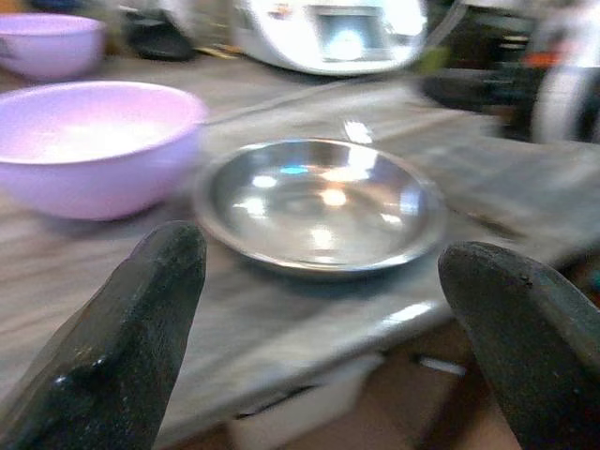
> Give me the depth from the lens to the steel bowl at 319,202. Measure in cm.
26.9 centimeters
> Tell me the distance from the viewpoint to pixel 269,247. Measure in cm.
22.6 centimeters
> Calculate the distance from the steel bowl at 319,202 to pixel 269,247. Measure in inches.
2.4 inches
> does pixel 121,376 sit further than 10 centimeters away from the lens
no
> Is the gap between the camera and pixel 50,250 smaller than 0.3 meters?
yes
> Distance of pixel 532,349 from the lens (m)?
0.069 meters
